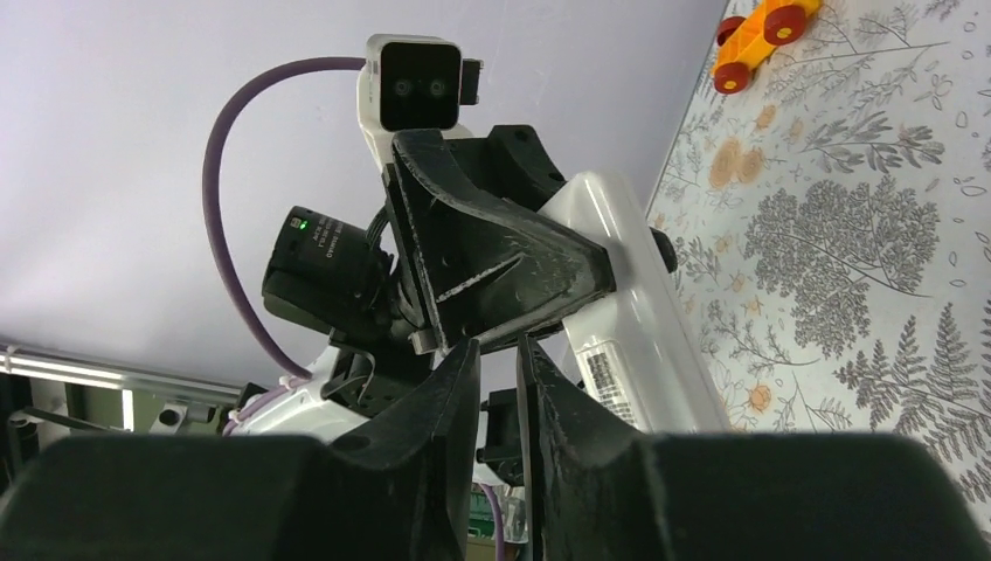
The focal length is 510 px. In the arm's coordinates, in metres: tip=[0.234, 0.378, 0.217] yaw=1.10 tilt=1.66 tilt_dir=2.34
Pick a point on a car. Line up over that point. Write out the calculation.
Car: at (752, 35)
Spot straight below the gripper: (622, 374)
Offset right in the image: about 0.109 m
Offset up in the image: about 0.327 m
Image right, in the arm's axes = (cos(yaw), sin(yaw)) = (cos(1.10), sin(1.10)) = (0.454, 0.891)
Image up, in the arm's axes = (-sin(yaw), cos(yaw)) = (-0.891, 0.454)
Move = offset right * image right + offset up * image up = 0.109 * (0.454, 0.891) + 0.327 * (-0.891, 0.454) = (-0.242, 0.246) m
Target = tip + move = (0.234, 0.378) + (-0.242, 0.246) = (-0.008, 0.624) m
Distance to move = sqrt((-0.242)^2 + 0.246^2) = 0.345 m
Lined up already (within 0.02 m)? 0.345 >= 0.02, so no
